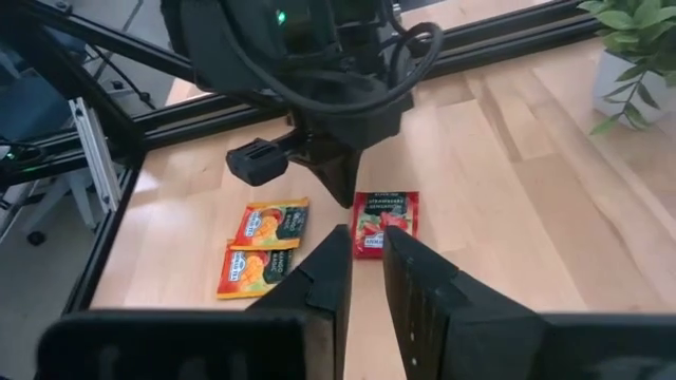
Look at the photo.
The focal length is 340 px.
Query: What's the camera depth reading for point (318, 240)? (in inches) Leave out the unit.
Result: 13.8
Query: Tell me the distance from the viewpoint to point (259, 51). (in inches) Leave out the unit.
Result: 7.7
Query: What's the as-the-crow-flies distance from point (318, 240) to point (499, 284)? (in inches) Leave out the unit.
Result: 6.7
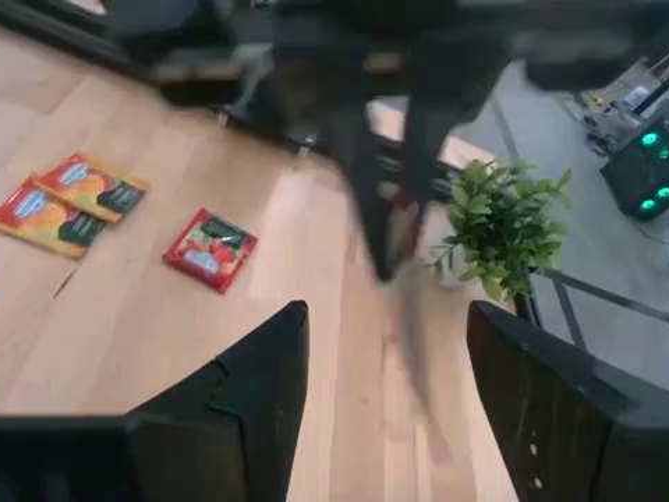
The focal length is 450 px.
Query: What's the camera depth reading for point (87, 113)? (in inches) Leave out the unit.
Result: 18.6
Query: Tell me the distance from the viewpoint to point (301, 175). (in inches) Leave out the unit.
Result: 22.1
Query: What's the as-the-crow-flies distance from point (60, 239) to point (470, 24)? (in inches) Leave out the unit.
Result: 14.2
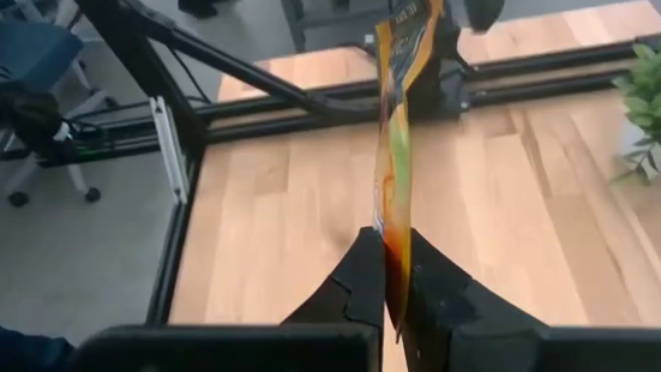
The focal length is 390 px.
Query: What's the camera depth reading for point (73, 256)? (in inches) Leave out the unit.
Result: 64.5
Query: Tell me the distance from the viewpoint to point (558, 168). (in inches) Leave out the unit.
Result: 19.2
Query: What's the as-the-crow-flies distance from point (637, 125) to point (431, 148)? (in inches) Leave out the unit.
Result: 9.3
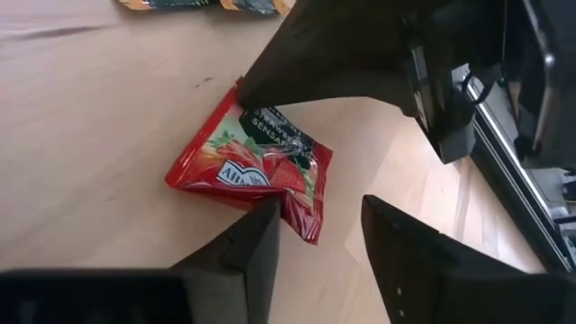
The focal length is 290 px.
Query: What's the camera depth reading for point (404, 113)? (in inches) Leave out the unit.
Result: 5.8
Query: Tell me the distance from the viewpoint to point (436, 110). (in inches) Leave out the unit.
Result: 5.4
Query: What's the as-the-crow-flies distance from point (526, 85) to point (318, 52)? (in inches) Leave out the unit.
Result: 3.0
